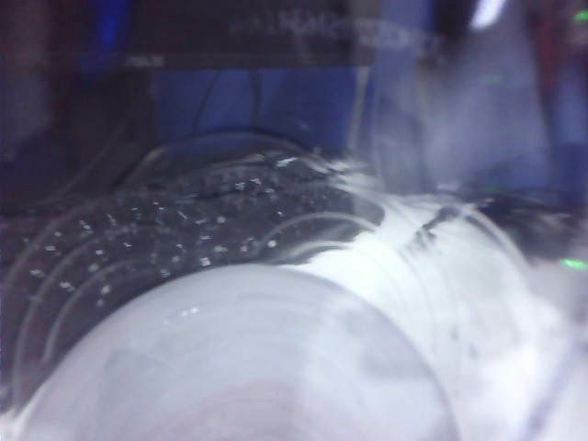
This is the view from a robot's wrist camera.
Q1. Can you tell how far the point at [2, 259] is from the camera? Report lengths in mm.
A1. Depth: 248 millimetres.

